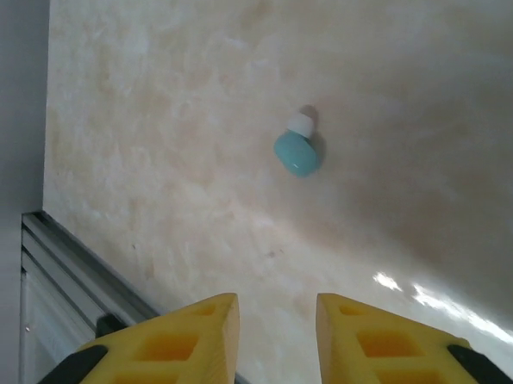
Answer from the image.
> Say whether the metal rail @ (78, 269) is left of the gripper.
yes
> What planar move lines the claw up with the light blue earbud @ (297, 152), no forward motion (cm)?
right: 0.9, up: 2.1
> how far ahead along the gripper direction is the metal rail @ (78, 269)
I need it in cm. Digits only.
18.4
> How far forward until the jaws are level with the light blue earbud @ (297, 152) (cm)? Digits only.
6.6
